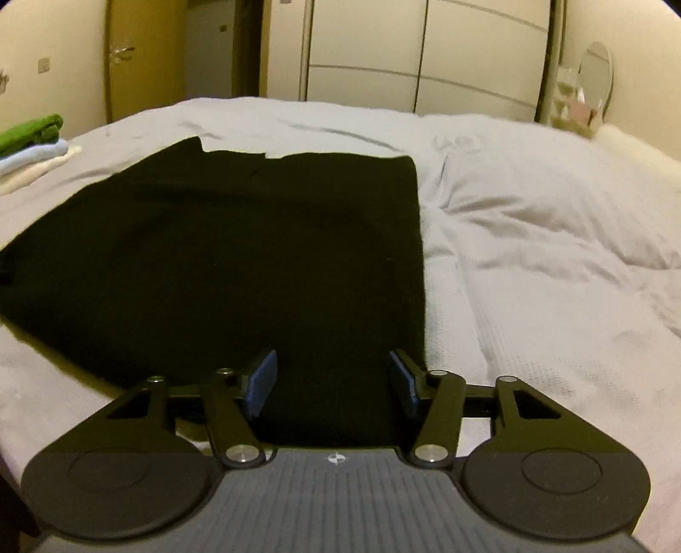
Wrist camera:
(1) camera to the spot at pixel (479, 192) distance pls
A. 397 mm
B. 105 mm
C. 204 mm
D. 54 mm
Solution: A. 397 mm
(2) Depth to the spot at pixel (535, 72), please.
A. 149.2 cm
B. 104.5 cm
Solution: A. 149.2 cm
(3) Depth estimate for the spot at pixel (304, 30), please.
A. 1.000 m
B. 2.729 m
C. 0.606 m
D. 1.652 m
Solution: D. 1.652 m
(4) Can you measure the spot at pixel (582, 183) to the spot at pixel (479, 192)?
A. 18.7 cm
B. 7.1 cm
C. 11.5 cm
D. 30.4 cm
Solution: A. 18.7 cm
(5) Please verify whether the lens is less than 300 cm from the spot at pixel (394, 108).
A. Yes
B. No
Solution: A. Yes
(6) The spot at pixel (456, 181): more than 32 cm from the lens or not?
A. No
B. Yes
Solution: B. Yes
